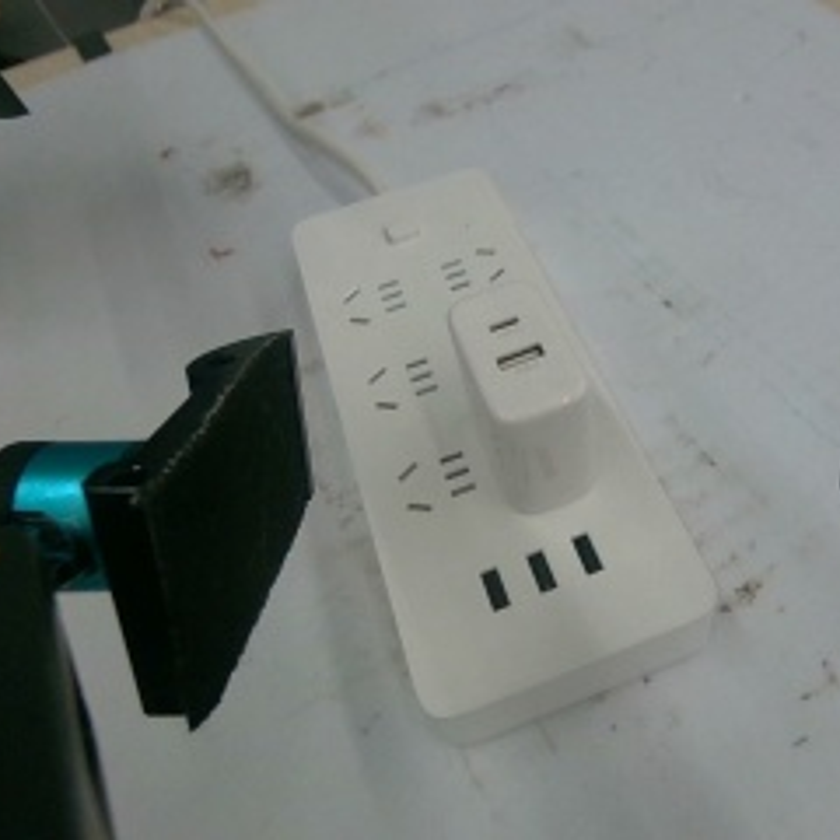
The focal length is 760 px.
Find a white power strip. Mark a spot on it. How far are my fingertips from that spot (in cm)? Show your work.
Where the fingertips would meet: pixel (577, 463), depth ≈ 11.2 cm
White power strip: pixel (547, 575), depth ≈ 21.5 cm
Ahead = object depth - fingertip depth = 21.5 - 11.2 = 10.3 cm
Right of the fingertips ≈ 0.0 cm
Down from the fingertips ≈ 3.8 cm
Distance = √(ahead² + right² + down²) = √(10.3² + 0.0² + 3.8²) = 11.0 cm
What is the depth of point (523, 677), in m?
0.198
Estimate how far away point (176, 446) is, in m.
0.079
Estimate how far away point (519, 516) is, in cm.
22.7
